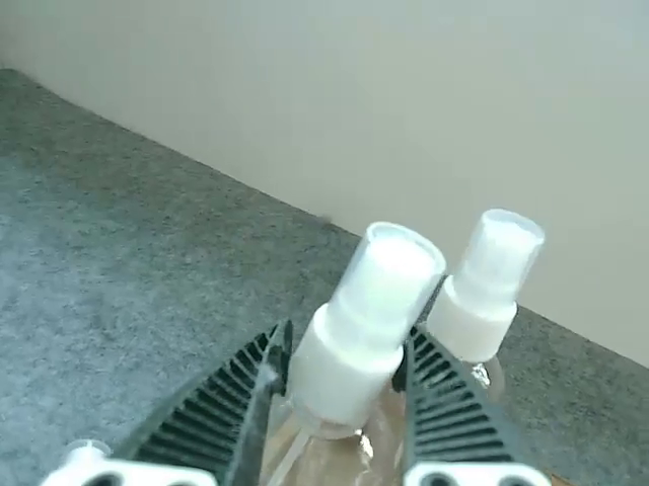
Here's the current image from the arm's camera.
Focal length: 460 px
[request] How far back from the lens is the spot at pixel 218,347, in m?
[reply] I'd estimate 0.250 m.
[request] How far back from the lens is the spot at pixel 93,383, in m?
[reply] I'd estimate 0.219 m.
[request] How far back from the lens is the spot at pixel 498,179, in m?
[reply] I'd estimate 0.304 m.
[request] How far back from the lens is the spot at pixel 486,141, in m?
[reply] I'd estimate 0.299 m.
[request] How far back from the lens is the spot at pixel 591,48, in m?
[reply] I'd estimate 0.251 m.
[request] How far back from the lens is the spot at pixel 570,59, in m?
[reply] I'd estimate 0.258 m.
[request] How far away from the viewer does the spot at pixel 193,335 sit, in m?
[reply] Its depth is about 0.254 m.
